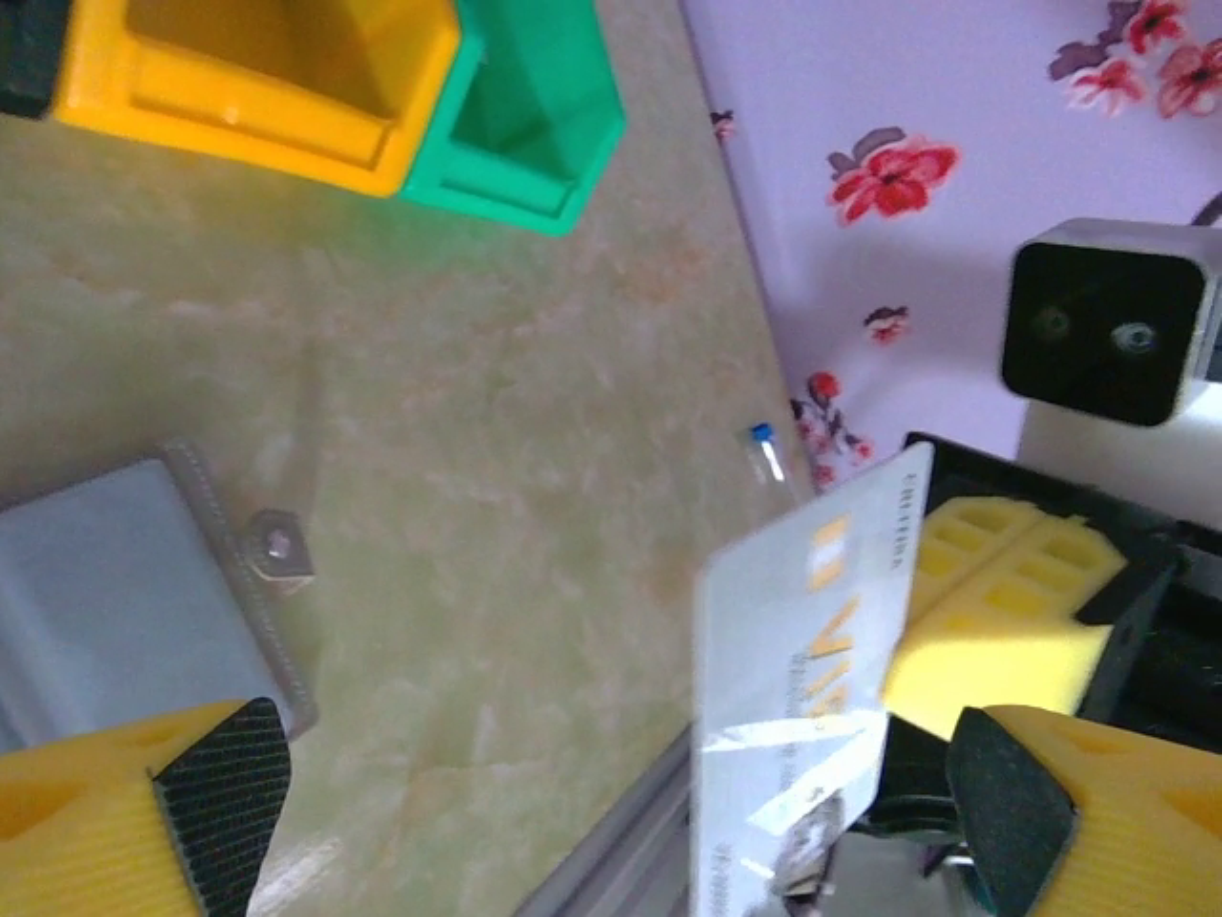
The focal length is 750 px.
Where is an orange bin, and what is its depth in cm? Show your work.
Position in the image: (277, 100)
Edges: (56, 98), (436, 98)
Apparent span = 436 - 56 = 380 px
Real span ≈ 12.3 cm
Distance from the camera = focal length * real span / apparent span = 750 * 12.3 / 380 = 24.3 cm
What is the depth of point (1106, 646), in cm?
14.0
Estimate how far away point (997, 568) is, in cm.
15.6
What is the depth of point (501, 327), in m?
0.386
